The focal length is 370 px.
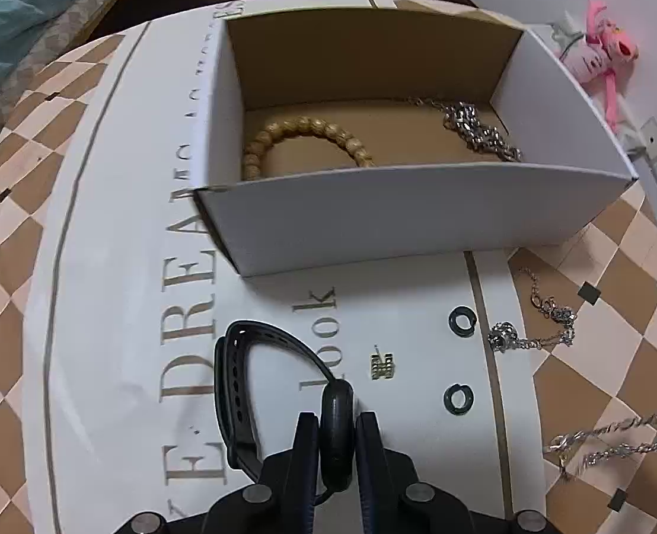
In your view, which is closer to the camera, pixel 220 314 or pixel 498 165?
pixel 498 165

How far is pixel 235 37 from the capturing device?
0.534 ft

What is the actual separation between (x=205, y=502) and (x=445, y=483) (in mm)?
105

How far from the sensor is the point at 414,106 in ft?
0.717

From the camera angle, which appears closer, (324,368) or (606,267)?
(324,368)

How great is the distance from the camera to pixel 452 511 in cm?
6.3

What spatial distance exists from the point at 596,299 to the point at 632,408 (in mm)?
68

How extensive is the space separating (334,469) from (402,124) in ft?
0.631

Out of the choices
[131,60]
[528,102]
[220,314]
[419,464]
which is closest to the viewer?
[419,464]

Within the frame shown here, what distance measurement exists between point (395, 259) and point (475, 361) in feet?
0.201

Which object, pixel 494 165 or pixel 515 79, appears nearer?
pixel 494 165

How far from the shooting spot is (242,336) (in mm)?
154

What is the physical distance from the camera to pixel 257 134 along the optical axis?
0.195m

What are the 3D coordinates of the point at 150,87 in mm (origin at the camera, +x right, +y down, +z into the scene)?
(-135, -145, 234)

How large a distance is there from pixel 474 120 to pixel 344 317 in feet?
0.503

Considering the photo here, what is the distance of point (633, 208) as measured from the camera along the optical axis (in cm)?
20.0

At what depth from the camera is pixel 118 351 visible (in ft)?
0.498

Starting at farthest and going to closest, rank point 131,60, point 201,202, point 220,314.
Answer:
point 131,60, point 220,314, point 201,202

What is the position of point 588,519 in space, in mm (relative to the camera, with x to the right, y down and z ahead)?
(138, 123, 118)

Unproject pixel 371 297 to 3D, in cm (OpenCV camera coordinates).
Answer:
(2.0, 1.4, 16.5)

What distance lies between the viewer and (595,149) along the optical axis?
0.139 meters

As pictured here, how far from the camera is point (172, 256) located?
173mm

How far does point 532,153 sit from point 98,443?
0.942 ft
